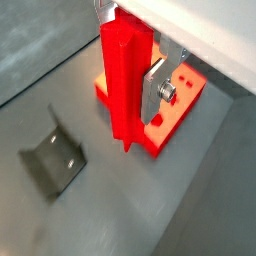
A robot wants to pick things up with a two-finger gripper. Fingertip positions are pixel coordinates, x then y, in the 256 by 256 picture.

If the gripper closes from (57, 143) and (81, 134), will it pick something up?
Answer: Yes

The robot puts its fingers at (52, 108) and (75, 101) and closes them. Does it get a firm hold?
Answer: No

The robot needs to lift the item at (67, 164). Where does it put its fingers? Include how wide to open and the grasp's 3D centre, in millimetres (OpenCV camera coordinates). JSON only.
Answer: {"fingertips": [[52, 126], [60, 113]], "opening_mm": 33, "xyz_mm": [-175, -15, 395]}

